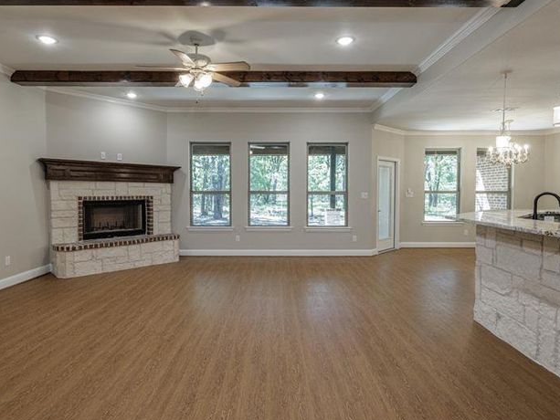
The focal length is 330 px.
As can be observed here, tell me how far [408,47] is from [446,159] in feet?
15.3

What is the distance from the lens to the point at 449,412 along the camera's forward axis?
2014 mm

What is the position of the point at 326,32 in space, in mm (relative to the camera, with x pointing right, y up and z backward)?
(463, 1769, -3274)

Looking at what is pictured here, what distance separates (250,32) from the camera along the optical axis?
3.31 m

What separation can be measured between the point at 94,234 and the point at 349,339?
4668 millimetres

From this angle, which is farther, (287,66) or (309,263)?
(309,263)

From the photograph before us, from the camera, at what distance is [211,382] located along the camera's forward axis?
2.31 metres

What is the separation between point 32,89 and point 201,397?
5.09 metres

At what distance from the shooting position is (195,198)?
663 cm

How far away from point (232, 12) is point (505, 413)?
361 cm

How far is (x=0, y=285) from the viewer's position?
4323 millimetres

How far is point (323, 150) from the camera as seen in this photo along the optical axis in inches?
262

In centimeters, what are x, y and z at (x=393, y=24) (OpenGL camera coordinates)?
(106, 175, -309)

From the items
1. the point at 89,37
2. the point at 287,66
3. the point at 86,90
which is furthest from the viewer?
the point at 86,90

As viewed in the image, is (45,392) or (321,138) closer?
(45,392)

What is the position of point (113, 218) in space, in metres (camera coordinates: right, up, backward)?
(-2.96, -0.15, -5.87)

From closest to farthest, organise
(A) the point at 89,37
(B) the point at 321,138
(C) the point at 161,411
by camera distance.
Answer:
1. (C) the point at 161,411
2. (A) the point at 89,37
3. (B) the point at 321,138

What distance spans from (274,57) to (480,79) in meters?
2.47

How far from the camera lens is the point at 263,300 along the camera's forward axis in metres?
3.97

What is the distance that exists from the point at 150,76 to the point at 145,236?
2813 millimetres

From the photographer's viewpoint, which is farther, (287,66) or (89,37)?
(287,66)

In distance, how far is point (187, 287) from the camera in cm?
453

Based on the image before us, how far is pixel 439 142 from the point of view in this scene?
7431mm
